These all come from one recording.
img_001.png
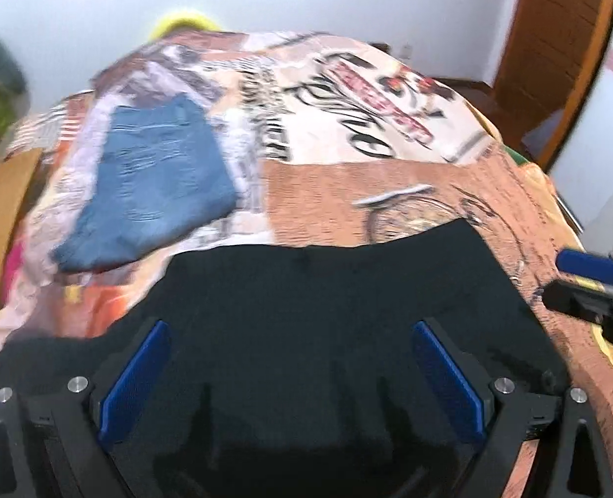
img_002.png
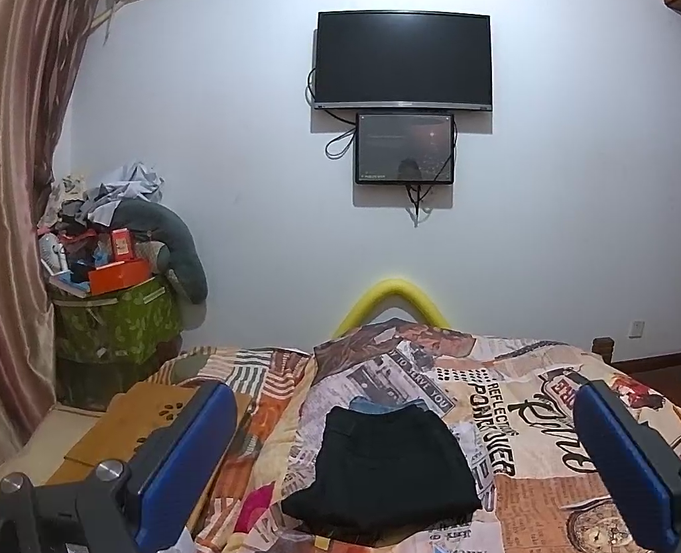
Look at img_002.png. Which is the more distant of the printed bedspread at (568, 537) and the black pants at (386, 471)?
the black pants

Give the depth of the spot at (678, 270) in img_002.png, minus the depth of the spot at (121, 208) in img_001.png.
50.1 inches

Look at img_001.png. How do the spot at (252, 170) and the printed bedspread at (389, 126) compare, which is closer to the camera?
the spot at (252, 170)

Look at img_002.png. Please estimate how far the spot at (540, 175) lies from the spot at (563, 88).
approx. 16.9 inches

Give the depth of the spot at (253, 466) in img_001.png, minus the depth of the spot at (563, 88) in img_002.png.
-52.5 inches

